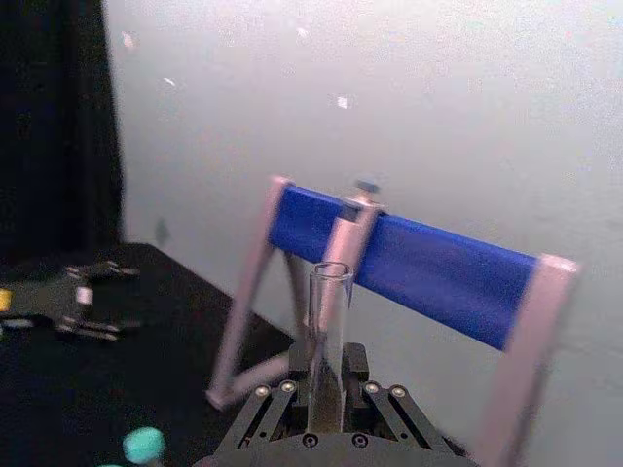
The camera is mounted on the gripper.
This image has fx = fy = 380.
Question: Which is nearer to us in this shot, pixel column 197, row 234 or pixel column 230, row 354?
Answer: pixel column 230, row 354

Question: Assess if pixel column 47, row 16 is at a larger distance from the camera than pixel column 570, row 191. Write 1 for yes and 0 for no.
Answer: 1

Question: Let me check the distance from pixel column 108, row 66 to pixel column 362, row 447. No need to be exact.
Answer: roughly 103 cm

